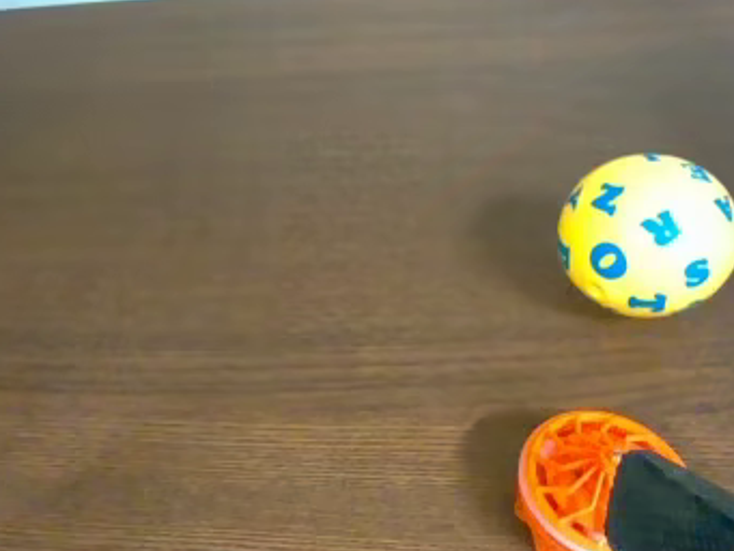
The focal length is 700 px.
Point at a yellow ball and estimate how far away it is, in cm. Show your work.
Location: (648, 218)
Edges: (611, 161), (684, 306)
Size in pixels = sqrt((684 - 611)**2 + (306 - 161)**2) = 162 px
Real size ~ 6.1 cm
Distance from the camera = focal length * real size / size in pixels = 700 * 6.1 / 162 = 26.4 cm
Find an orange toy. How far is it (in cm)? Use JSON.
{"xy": [575, 446], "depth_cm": 22.5}
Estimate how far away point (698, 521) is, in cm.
7.6
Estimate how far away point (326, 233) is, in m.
0.35
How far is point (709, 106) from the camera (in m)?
0.40
